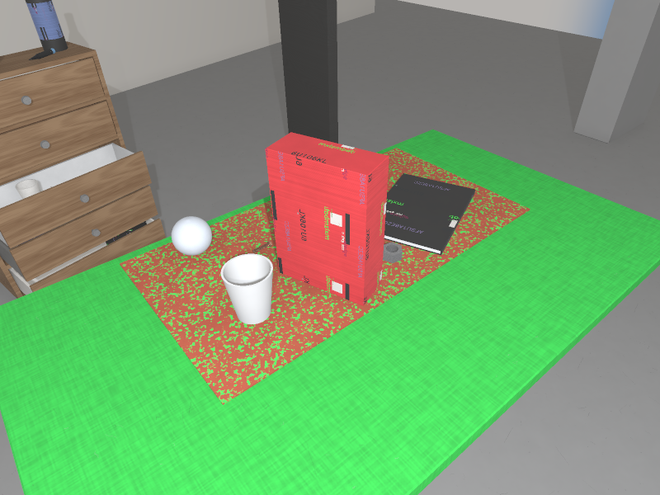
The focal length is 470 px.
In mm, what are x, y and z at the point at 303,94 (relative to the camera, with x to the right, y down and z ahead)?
(-120, -686, 2113)

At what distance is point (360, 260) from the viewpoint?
657mm

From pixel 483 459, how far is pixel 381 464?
853mm

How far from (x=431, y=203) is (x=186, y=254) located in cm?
46.4

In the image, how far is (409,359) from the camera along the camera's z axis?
2.066 feet

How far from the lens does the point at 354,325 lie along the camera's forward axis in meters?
0.68

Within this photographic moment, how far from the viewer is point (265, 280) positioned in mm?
634

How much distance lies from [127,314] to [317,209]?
32.9 cm

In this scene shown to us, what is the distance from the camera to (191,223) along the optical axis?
776 mm

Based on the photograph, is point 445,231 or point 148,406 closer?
point 148,406

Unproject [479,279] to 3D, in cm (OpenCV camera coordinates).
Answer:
(23.9, 5.1, 75.3)

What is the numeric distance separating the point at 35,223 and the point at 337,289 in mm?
1239

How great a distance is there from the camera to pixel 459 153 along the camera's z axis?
43.50 inches

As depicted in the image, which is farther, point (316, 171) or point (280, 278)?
point (280, 278)

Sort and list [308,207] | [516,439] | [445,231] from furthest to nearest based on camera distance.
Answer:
[516,439] → [445,231] → [308,207]

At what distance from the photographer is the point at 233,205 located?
2236mm

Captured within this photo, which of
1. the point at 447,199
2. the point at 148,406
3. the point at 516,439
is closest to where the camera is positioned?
the point at 148,406

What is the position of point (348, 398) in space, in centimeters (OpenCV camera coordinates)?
(2.3, 18.7, 58.3)

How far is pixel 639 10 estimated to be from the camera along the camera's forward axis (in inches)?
90.84

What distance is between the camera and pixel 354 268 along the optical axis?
67.3cm

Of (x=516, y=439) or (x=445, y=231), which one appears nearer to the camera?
(x=445, y=231)

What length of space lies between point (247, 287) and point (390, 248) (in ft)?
0.93

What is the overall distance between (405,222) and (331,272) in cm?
22.6
